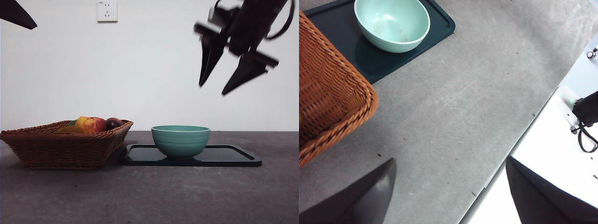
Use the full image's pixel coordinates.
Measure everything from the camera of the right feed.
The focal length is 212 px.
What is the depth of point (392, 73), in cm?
37.3
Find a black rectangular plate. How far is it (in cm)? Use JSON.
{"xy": [438, 23], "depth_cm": 45.7}
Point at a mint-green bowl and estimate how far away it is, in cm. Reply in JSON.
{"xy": [392, 25], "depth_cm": 40.5}
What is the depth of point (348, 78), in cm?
28.1
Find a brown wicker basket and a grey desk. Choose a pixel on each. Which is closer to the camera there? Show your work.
Brown wicker basket: pixel (326, 93), depth ≈ 30.9 cm
Grey desk: pixel (453, 102), depth ≈ 39.4 cm
Compare the depths: 30.9 < 39.4
Answer: brown wicker basket
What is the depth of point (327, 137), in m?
0.240
